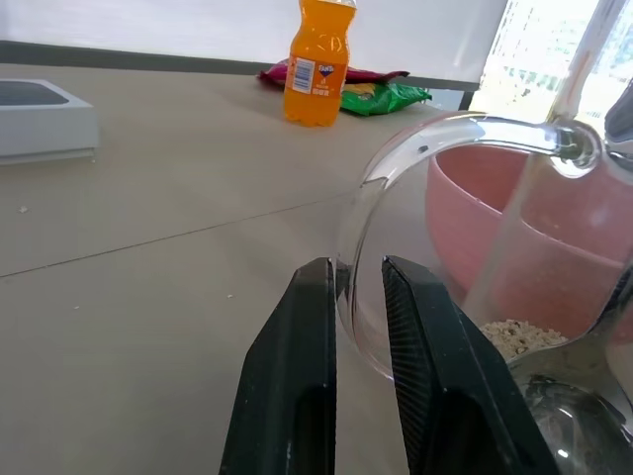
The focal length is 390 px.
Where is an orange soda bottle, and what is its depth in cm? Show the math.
Position in the image: (318, 61)
Opposite edges: (289, 56), (348, 66)
Size in pixels = sqrt((348 - 289)^2 + (66 - 56)^2) = 60 px
Real size ≈ 6.2 cm
Depth = focal length * real size / size in pixels = 390 * 6.2 / 60 = 40.3 cm
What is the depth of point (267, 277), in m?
0.177
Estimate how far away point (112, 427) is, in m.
0.105
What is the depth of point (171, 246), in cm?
18.4
